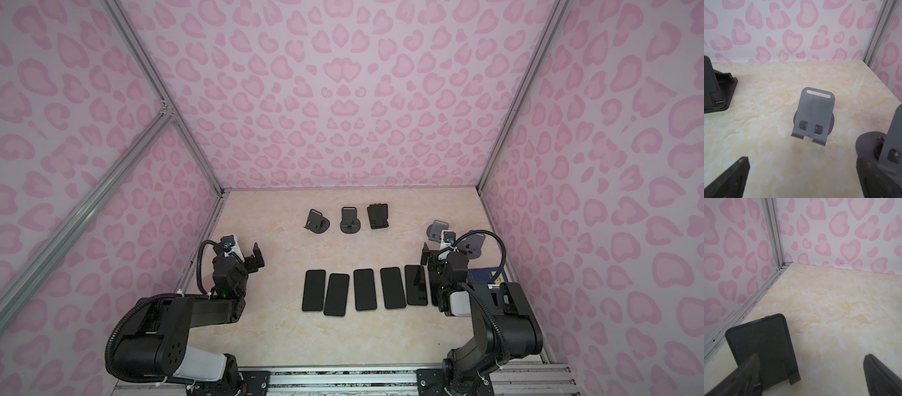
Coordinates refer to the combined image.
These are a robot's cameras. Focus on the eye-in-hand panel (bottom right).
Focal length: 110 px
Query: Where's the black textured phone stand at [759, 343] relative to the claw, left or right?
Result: left
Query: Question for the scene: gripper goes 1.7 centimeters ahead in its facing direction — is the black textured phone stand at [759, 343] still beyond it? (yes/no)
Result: yes
